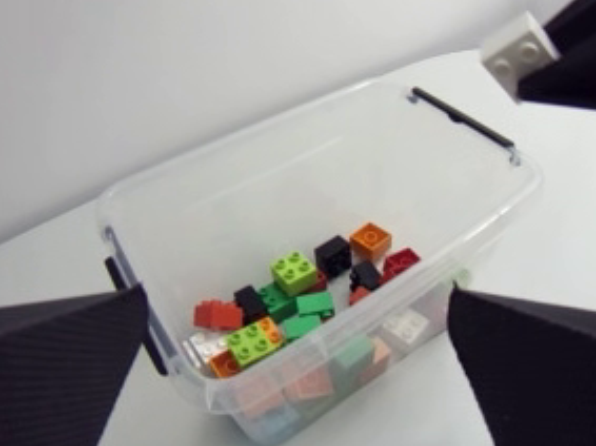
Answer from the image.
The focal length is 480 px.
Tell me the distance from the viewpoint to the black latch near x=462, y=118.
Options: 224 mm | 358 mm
358 mm
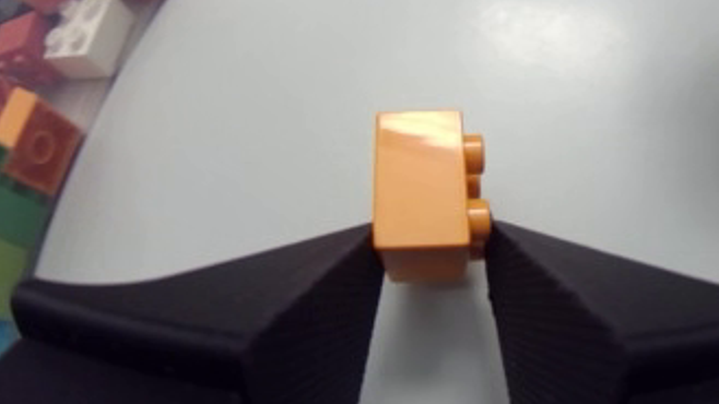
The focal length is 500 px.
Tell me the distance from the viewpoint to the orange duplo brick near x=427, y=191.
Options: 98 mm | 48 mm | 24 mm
98 mm
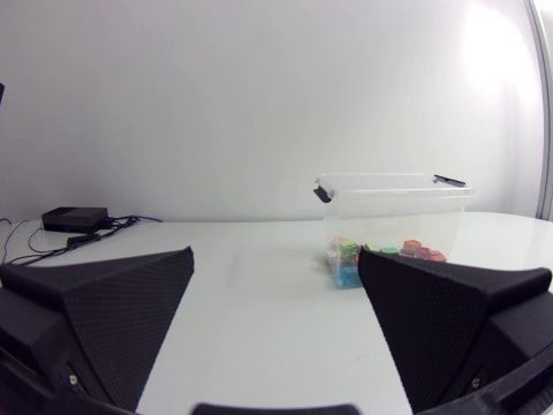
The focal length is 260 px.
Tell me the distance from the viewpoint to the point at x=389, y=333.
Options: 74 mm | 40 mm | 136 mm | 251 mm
74 mm
